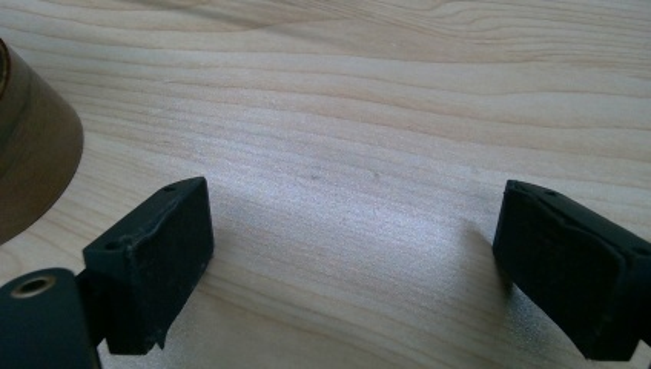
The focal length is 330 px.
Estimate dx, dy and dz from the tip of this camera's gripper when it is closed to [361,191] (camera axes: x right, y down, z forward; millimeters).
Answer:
(3, -4, -5)

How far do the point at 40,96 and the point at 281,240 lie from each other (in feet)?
0.283

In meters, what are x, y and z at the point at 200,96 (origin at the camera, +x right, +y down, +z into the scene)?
(-0.047, -0.033, 0.125)

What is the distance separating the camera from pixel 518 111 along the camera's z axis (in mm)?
123

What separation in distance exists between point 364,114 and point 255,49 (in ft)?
0.177

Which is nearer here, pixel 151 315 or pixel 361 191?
pixel 151 315

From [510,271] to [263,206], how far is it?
2.86 inches

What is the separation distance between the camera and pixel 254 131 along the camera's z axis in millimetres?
118

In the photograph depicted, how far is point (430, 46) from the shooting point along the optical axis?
137 millimetres

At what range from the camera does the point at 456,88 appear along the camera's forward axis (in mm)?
127

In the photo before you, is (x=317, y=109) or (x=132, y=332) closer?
(x=132, y=332)

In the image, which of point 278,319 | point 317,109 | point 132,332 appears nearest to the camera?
point 132,332

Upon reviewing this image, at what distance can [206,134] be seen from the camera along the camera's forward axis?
4.63 inches

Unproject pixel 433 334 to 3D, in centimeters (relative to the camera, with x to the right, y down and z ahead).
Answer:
(2.9, 4.0, 8.9)

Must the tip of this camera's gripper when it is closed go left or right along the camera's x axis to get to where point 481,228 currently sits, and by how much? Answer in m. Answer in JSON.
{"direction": "right", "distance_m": 0.039}

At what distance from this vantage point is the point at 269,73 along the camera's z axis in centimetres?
13.0

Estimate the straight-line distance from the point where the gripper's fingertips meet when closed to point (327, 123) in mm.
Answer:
30

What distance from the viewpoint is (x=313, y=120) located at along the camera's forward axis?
12.0 centimetres

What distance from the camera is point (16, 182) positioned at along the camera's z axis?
0.094 m

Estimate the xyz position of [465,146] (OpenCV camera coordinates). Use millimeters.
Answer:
(49, -13, 116)

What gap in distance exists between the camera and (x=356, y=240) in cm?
10.0

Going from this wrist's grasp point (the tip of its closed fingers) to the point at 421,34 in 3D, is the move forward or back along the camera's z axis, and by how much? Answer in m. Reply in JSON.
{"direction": "forward", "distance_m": 0.028}

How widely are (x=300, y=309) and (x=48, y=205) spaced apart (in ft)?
0.282

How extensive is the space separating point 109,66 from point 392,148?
11.5 centimetres

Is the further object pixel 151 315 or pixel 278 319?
pixel 278 319

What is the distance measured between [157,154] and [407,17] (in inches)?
4.60

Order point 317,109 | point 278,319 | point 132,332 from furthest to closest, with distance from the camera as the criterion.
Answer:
point 317,109, point 278,319, point 132,332
